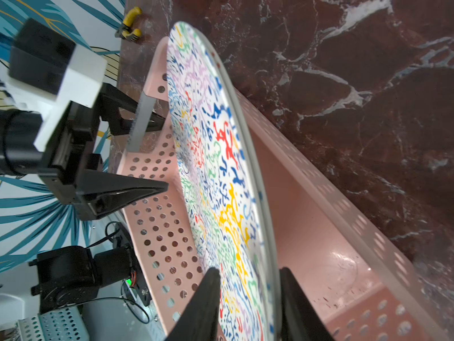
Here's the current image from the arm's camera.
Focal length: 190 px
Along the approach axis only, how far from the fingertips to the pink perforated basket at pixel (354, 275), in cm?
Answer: The pink perforated basket at pixel (354, 275) lies ahead of the gripper tips, along the gripper axis, by 4.6 cm.
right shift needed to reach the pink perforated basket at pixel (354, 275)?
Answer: Yes
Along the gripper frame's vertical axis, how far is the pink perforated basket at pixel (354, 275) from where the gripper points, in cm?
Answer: The gripper's vertical error to the pink perforated basket at pixel (354, 275), expressed in its own frame, is 6.1 cm down.
